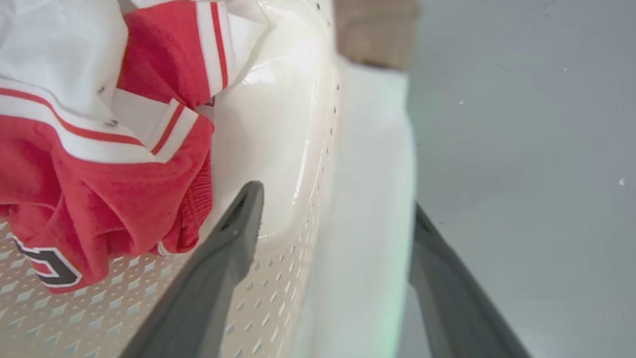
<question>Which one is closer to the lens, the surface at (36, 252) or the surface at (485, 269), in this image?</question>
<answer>surface at (36, 252)</answer>
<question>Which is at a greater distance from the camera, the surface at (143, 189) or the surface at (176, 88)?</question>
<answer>surface at (176, 88)</answer>
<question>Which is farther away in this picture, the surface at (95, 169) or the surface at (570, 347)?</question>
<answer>surface at (570, 347)</answer>
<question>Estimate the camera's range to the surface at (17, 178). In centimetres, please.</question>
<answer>15.5</answer>
